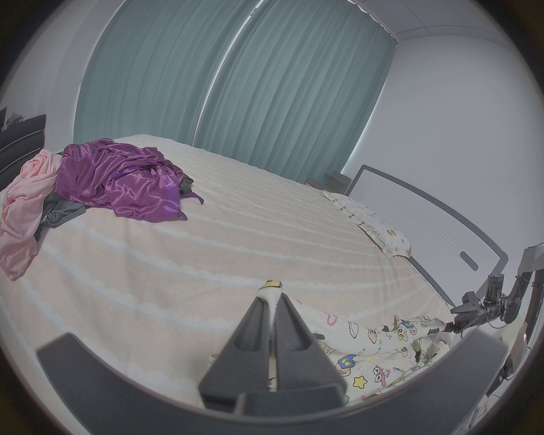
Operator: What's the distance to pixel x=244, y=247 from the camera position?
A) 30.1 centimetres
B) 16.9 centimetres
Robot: A) 30.1 centimetres
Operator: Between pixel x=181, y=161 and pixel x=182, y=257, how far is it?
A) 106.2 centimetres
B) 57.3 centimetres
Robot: B) 57.3 centimetres
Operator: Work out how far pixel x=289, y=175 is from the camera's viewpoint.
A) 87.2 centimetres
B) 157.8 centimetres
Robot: B) 157.8 centimetres
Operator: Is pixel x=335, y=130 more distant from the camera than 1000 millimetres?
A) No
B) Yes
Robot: B) Yes
